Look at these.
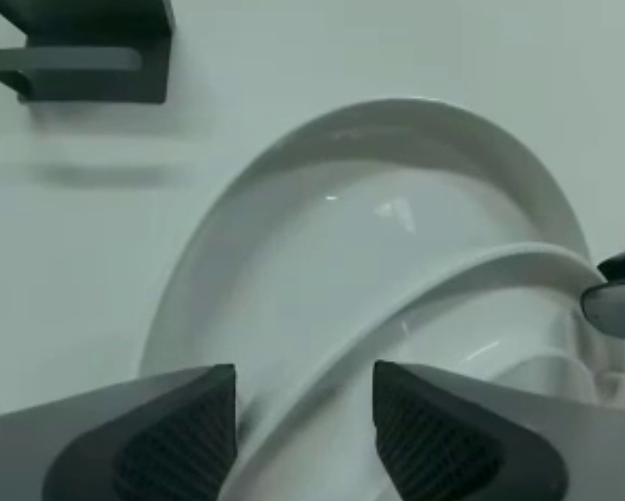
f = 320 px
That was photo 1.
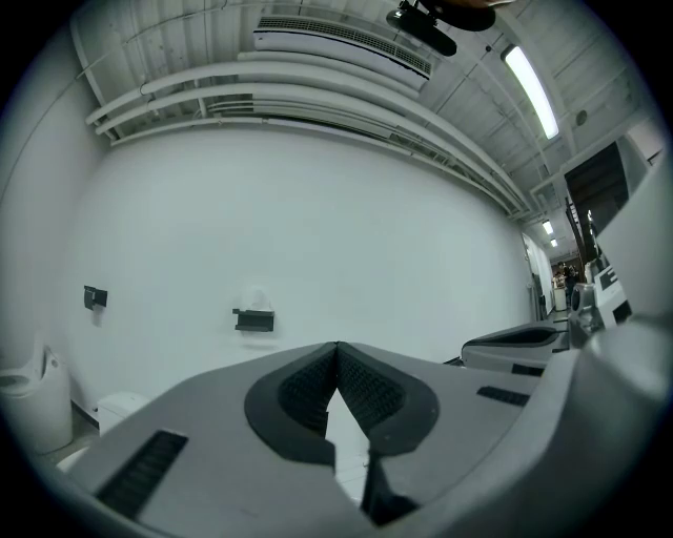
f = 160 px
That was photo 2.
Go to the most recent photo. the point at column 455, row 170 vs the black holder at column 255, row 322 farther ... The point at column 455, row 170.
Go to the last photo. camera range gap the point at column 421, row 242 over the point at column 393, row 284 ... 0.163 metres.
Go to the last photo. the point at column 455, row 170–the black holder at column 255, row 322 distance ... 2.423 metres.
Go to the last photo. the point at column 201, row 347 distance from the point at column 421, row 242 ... 1.468 metres.
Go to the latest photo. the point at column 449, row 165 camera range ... 1.439 metres.
